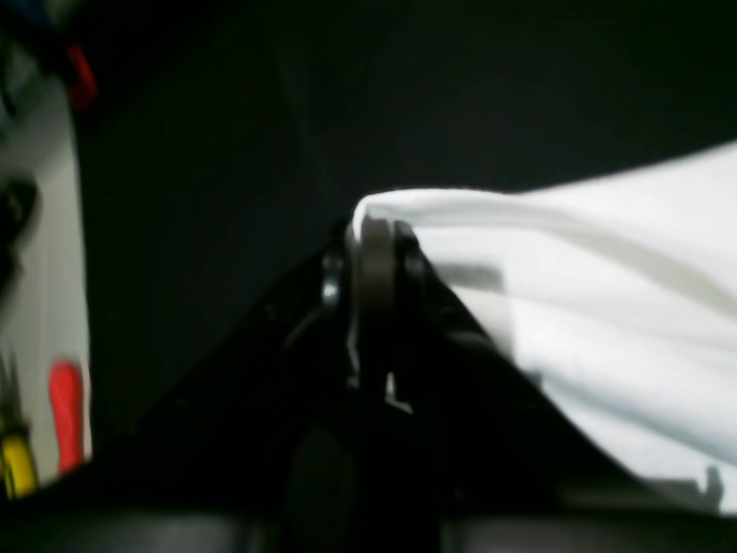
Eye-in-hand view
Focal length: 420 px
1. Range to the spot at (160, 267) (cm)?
The camera is 29.4 centimetres from the spot at (160, 267).
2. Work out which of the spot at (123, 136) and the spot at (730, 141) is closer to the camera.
The spot at (730, 141) is in front.
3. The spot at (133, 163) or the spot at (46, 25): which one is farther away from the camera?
The spot at (46, 25) is the farther one.
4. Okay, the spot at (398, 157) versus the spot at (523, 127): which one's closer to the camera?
Looks like the spot at (523, 127).
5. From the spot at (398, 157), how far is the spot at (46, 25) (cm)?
Just about 46.9 centimetres.
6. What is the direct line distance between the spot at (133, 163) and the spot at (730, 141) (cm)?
It's about 37.7 centimetres.
